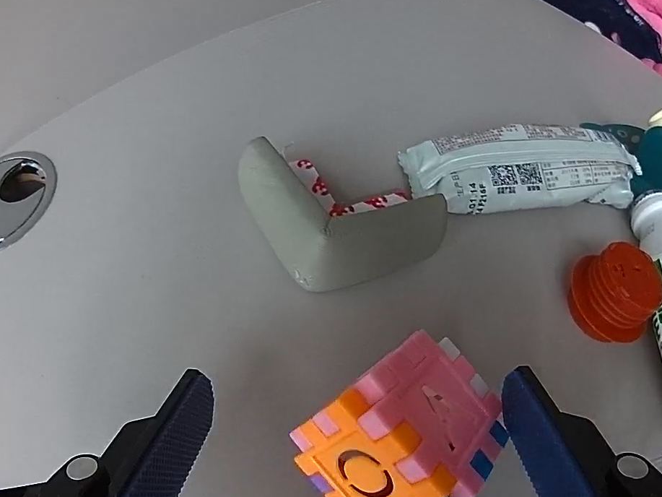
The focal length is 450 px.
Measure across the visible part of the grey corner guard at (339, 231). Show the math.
Physical size ≈ 7.4 cm
Edges: (244, 200), (425, 260)
Apparent size = √((425 − 244)² + (260 − 200)²) = 191 px
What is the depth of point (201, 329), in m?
0.149
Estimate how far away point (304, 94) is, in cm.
23.5
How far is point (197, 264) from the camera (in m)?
0.163
